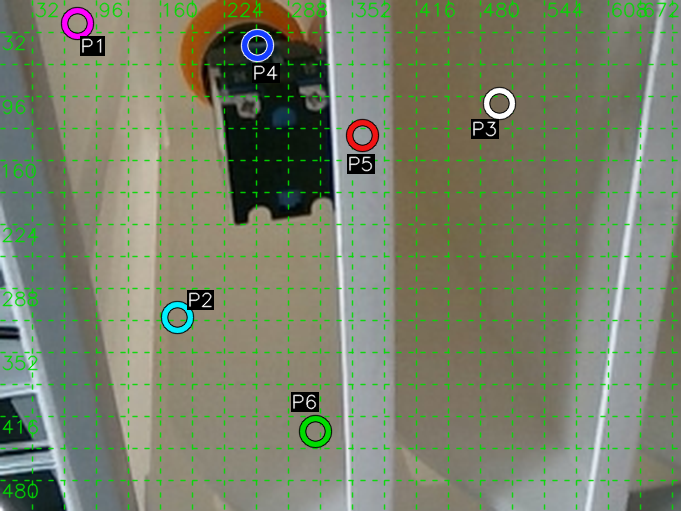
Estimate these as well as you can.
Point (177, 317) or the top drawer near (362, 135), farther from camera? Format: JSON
{"estimate": "point (177, 317)"}

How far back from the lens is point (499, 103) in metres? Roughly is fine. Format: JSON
{"estimate_m": 0.24}

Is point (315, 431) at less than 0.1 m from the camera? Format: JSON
{"estimate": false}

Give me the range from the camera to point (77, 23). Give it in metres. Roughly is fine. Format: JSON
{"estimate_m": 0.20}

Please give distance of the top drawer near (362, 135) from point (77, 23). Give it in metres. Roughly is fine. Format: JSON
{"estimate_m": 0.08}

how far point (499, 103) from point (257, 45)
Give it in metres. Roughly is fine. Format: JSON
{"estimate_m": 0.07}

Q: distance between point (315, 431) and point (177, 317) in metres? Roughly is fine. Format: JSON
{"estimate_m": 0.06}

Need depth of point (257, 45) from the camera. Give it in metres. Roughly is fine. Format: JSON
{"estimate_m": 0.22}

